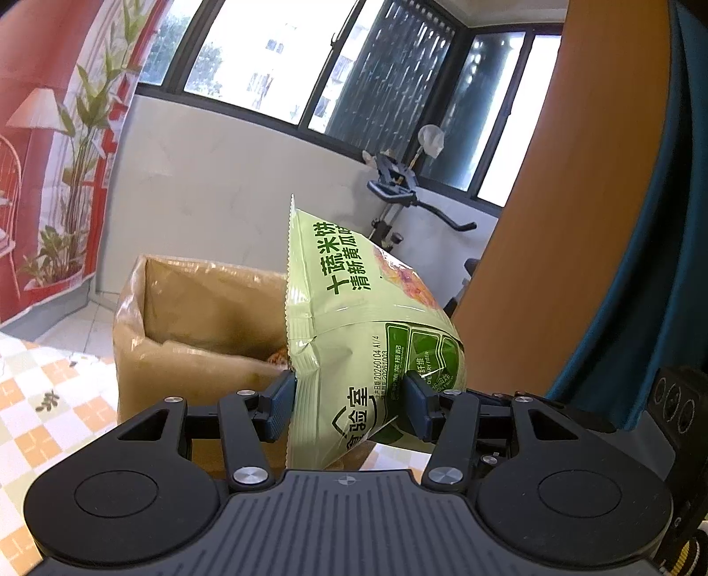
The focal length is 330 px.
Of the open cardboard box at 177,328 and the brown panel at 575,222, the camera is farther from the brown panel.
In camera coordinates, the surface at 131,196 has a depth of 4 feet.
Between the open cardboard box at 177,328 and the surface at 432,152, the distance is 6 feet.
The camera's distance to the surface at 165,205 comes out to 4 feet.
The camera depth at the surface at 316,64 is 5 feet.
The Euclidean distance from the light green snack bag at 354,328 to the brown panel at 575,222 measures 2 feet.
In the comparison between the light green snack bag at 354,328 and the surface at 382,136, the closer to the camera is the light green snack bag at 354,328.
